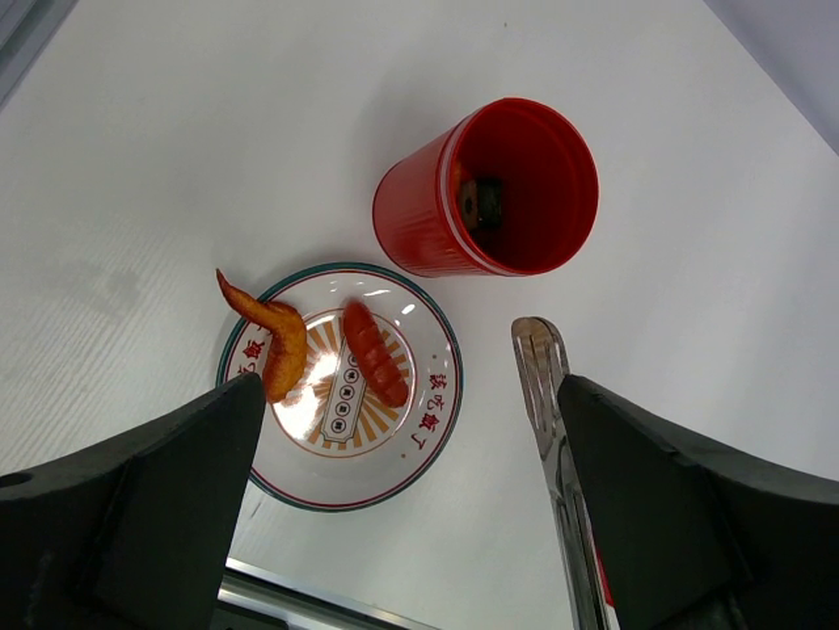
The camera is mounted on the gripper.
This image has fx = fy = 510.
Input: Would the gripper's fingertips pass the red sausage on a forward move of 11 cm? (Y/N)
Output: N
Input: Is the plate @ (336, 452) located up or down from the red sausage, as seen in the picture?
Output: down
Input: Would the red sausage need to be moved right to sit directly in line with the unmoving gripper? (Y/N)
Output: Y
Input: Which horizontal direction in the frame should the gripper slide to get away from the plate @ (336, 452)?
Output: right
